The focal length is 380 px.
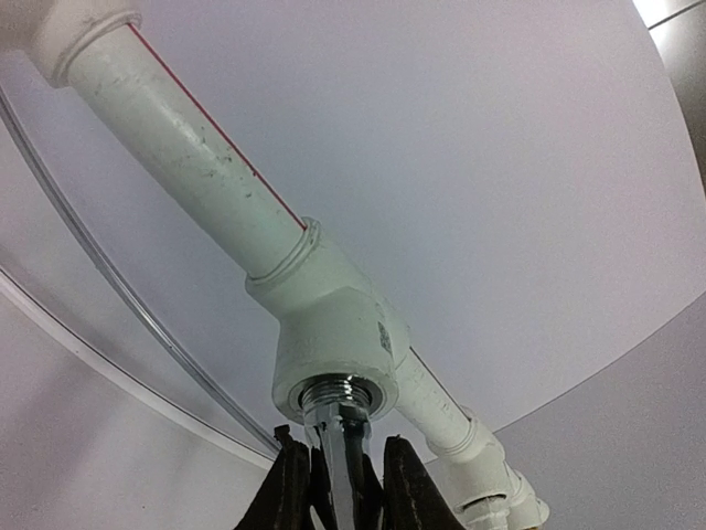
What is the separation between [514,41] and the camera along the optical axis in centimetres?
40.6

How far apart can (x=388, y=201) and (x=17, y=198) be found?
0.54m

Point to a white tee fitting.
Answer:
(331, 331)

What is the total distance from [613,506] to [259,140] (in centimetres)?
73.1

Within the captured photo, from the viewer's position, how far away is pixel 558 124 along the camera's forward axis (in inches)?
17.43

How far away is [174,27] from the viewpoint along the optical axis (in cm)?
41.1

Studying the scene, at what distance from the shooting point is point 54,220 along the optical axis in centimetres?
45.2

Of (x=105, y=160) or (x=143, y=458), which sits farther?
(x=105, y=160)

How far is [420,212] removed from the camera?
0.50m

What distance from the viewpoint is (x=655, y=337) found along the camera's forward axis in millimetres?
555

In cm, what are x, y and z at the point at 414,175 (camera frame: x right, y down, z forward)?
(9.0, -11.8, 48.3)

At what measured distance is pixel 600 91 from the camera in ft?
1.37

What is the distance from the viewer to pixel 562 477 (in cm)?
48.7

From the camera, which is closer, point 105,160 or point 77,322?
point 77,322

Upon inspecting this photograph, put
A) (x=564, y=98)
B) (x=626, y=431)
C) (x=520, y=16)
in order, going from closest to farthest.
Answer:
1. (x=520, y=16)
2. (x=564, y=98)
3. (x=626, y=431)

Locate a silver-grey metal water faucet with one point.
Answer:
(344, 417)

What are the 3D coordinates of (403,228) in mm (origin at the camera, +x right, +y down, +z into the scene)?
(79, -51, 511)

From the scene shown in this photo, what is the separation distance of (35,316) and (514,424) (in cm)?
79.9

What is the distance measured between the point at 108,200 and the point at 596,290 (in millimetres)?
795
